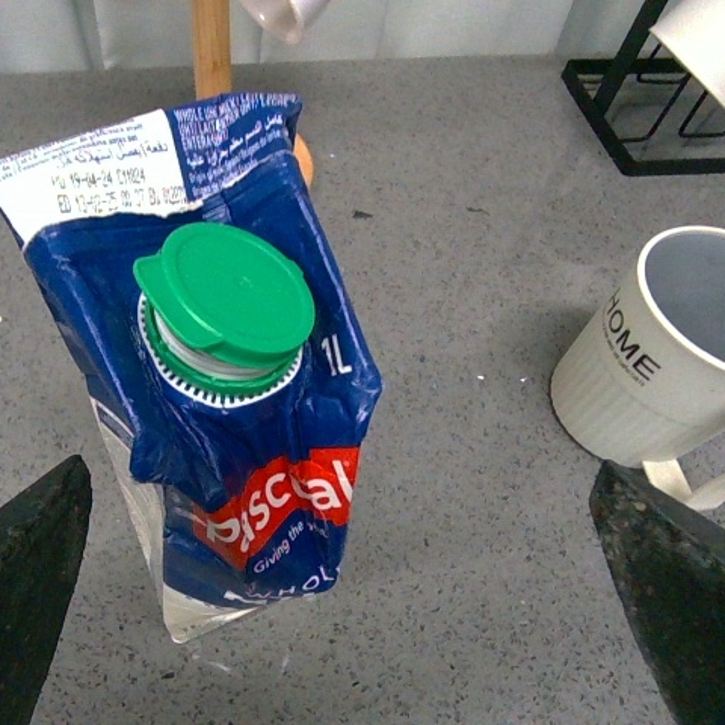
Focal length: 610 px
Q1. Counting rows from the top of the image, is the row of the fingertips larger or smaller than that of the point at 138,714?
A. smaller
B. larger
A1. A.

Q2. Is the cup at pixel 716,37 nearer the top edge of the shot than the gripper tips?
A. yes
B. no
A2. A.

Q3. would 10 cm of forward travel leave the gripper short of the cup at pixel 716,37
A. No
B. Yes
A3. B.

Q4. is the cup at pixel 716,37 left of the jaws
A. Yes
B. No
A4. B.

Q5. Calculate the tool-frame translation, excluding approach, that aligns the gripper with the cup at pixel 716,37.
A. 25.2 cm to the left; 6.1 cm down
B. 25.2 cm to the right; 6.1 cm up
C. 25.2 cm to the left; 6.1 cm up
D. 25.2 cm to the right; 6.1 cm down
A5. B.

